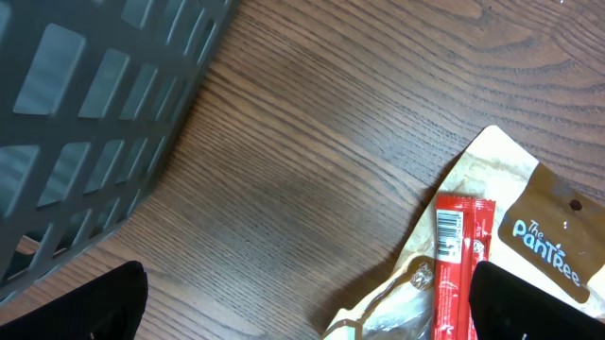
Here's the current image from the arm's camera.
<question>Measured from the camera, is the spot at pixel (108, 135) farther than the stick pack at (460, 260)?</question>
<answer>no</answer>
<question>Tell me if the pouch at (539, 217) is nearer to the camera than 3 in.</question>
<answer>no</answer>
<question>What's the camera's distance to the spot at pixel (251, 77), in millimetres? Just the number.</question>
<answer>223</answer>
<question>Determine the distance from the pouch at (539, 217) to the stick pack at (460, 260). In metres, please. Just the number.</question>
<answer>0.061</answer>
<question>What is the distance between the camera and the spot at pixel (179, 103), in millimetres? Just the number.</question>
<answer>203</answer>
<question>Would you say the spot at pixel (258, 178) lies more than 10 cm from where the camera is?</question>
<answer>yes</answer>
